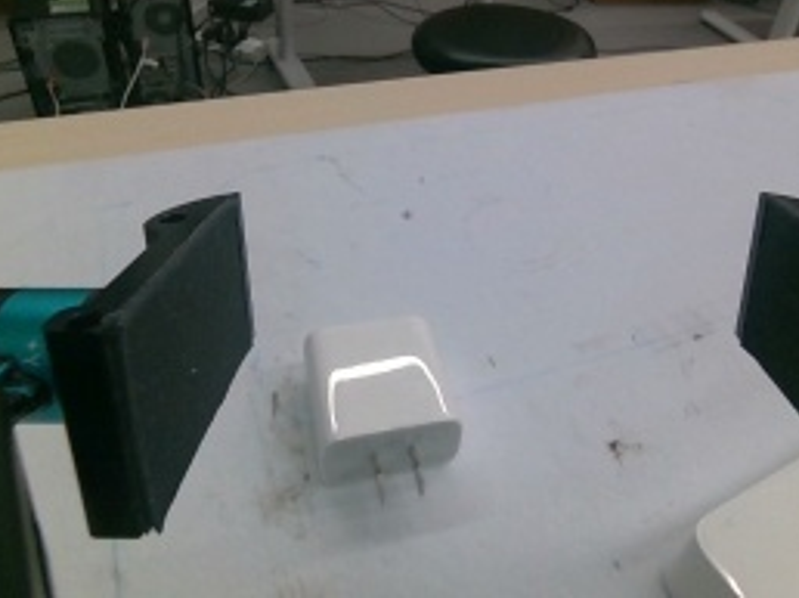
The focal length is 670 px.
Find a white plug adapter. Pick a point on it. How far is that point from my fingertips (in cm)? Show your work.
Where the fingertips would meet: pixel (494, 270), depth ≈ 11.4 cm
White plug adapter: pixel (379, 395), depth ≈ 22.5 cm
Forward = object depth - fingertip depth = 22.5 - 11.4 = 11.1 cm
Right of the fingertips ≈ -2.9 cm
Down from the fingertips ≈ 4.9 cm
Total distance = √(forward² + right² + down²) = √(11.1² + (-2.9)² + 4.9²) = 12.5 cm
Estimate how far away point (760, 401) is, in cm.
27.2
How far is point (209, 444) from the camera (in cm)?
23.7
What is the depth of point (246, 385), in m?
0.258
